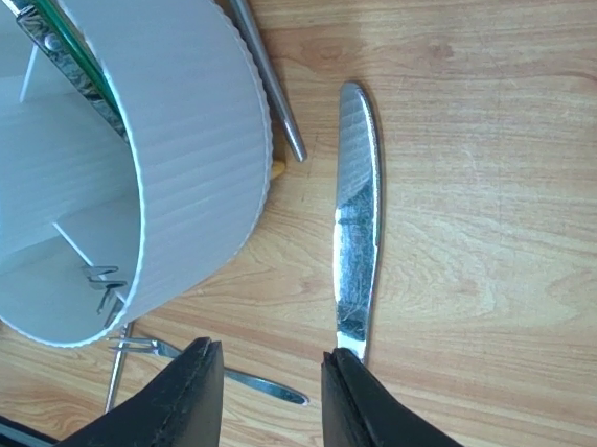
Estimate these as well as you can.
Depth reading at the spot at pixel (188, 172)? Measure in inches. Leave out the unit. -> 9.2
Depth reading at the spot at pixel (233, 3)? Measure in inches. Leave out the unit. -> 11.1
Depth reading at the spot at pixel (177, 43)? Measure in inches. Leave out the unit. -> 9.3
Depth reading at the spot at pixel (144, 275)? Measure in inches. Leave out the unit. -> 9.2
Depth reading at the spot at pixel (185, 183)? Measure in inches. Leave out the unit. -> 9.1
